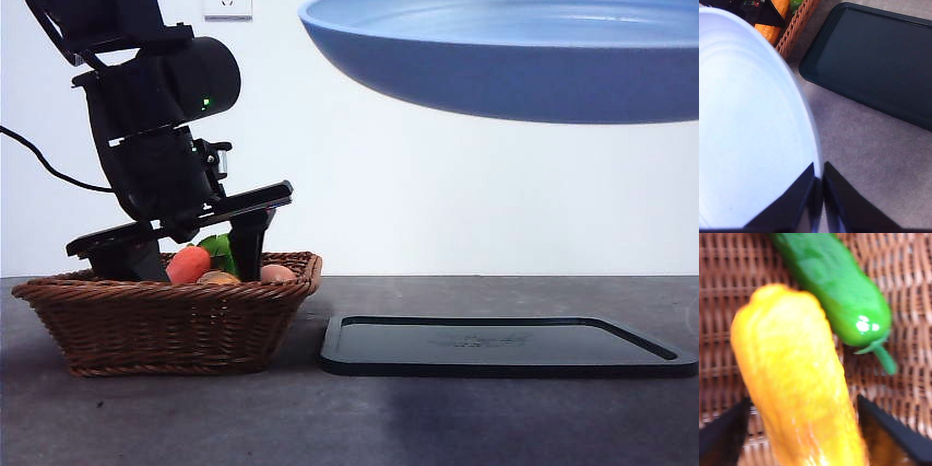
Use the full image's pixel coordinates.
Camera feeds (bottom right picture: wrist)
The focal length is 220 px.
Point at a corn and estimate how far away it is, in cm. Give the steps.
Location: (796, 378)
Edge pixels: (750, 396), (842, 367)
Size in the image = sqrt((842 - 750)**2 + (396 - 367)**2) = 96 px
Real size ~ 4.3 cm
Depth = focal length * real size / size in the image = 220 * 4.3 / 96 = 9.9 cm
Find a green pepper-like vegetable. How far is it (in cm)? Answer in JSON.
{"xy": [837, 288], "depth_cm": 10.9}
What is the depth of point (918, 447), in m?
0.07
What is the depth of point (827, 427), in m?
0.09
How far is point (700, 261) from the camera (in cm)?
12.3
